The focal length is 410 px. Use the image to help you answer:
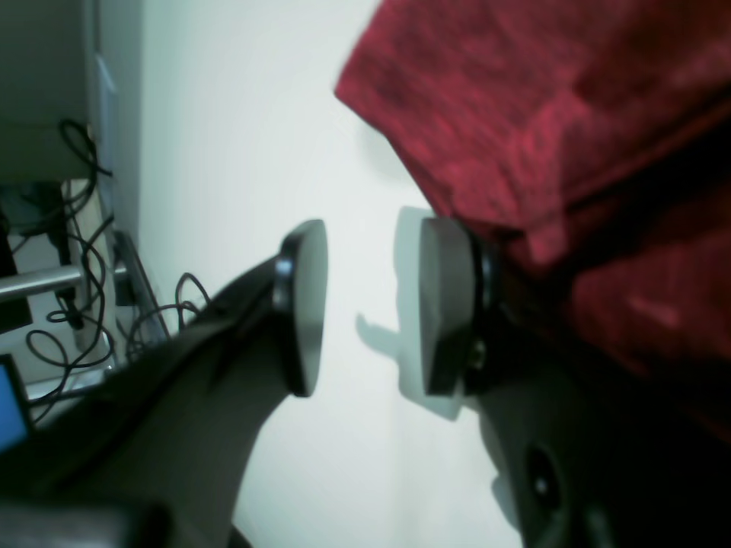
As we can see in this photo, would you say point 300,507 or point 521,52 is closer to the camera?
point 521,52

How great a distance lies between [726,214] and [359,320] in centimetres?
13.6

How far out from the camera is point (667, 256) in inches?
3.23

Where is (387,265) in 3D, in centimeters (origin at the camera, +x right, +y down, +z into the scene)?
(0.9, -0.3, 16.1)

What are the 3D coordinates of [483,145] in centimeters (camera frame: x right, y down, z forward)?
(3.3, -3.6, 11.4)

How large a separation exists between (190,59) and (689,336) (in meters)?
0.319

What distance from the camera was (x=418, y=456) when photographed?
169 millimetres

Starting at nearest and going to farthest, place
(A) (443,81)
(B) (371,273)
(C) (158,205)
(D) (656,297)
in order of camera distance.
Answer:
1. (D) (656,297)
2. (A) (443,81)
3. (B) (371,273)
4. (C) (158,205)

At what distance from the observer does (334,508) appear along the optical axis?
243mm

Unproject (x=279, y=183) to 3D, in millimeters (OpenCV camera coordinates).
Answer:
(-44, -48, 220)

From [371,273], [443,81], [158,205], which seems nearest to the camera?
[443,81]

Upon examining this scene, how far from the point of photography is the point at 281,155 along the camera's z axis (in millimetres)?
213

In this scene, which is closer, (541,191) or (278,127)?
(541,191)

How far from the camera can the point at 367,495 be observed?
209 millimetres

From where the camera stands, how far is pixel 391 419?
7.08 inches

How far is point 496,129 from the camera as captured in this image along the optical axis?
0.110m

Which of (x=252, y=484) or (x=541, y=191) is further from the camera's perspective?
(x=252, y=484)

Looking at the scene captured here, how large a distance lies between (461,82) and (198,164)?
25.5 centimetres

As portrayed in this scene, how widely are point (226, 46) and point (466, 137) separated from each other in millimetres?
187

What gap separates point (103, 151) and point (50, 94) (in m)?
0.088

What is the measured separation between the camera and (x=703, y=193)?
7.7 cm

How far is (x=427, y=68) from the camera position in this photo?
0.388ft

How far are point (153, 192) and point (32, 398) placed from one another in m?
0.793
